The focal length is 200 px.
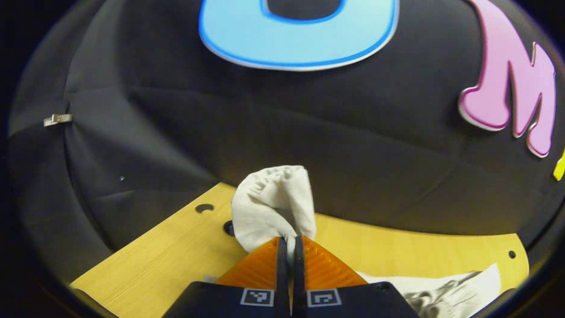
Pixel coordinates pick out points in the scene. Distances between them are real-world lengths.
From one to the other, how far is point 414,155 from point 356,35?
0.689ft

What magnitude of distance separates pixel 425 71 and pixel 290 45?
0.179 metres

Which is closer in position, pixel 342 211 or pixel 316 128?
pixel 316 128

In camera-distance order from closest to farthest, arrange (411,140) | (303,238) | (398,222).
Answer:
(303,238) → (411,140) → (398,222)

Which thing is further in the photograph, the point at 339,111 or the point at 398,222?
the point at 398,222

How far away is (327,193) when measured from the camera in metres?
0.366

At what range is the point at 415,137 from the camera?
8.83 inches

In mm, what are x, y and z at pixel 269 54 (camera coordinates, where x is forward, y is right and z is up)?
(218, -19, 155)

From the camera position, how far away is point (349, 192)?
342 millimetres

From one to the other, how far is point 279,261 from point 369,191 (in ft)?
0.901

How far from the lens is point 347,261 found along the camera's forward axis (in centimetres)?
29.8

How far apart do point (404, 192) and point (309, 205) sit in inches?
9.67

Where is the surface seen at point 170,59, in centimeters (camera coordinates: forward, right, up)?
(28.4, -22.5, 21.9)

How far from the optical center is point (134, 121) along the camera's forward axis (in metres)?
0.393

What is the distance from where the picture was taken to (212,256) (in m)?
0.286

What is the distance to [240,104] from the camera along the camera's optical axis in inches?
11.73

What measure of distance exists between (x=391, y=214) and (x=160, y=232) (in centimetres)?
48.0

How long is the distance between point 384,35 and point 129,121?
585 millimetres

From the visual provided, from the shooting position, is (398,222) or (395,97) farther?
(398,222)

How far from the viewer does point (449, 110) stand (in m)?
0.180

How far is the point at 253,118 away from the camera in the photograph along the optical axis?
0.306m

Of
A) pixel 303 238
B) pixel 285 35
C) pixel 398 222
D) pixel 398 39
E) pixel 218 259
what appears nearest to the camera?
pixel 303 238

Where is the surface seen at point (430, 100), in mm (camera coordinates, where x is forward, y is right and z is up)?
(186, 192, 86)
